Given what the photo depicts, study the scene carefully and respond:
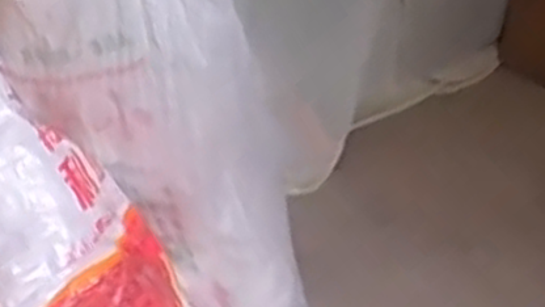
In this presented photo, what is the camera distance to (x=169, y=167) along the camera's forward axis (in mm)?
1329

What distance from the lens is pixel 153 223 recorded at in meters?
1.377

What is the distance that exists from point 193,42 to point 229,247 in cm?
33.9

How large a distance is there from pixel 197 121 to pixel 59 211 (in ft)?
0.810

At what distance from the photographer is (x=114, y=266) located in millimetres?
1202

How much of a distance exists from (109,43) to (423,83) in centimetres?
133.3

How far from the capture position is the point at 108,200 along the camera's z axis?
1251mm

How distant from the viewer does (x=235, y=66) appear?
4.187 feet

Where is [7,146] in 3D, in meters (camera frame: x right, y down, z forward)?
(-0.318, -0.007, 1.116)

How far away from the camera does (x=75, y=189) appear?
1.186 m

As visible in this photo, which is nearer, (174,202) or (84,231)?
(84,231)

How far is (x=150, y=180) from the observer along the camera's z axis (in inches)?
52.68

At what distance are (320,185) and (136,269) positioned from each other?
0.792 meters

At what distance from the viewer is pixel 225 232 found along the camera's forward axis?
4.609 feet

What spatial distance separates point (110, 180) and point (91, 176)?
4.9 cm

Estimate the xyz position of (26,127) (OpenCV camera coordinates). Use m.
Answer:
(-0.296, -0.029, 1.127)

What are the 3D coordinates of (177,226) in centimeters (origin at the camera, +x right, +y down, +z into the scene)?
(-13.7, 10.5, 138.0)

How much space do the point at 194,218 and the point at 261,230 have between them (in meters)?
0.117

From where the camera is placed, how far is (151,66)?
4.063 feet
